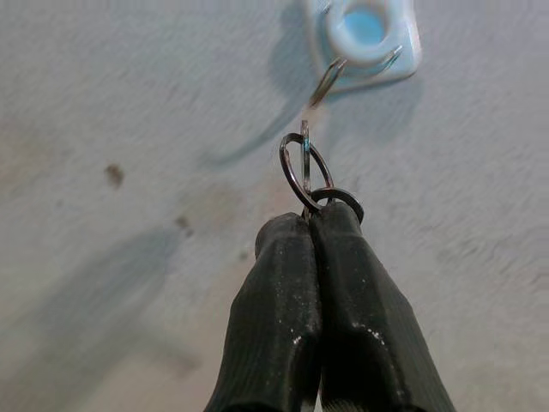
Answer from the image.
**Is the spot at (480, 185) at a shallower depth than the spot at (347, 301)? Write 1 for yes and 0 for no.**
0

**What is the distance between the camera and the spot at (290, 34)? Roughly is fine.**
Looks like 14 cm.

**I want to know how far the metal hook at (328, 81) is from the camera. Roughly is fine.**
The metal hook at (328, 81) sits about 15 cm away.

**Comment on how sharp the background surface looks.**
The background surface looks soft and blurry.

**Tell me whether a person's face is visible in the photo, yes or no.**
No, there isn't one.

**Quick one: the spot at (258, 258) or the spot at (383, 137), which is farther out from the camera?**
The spot at (383, 137) sits farther back.

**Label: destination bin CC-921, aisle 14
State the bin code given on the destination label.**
CC-921

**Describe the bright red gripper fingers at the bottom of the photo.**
The gripper fingers are black, not red, and they are pressed close together.

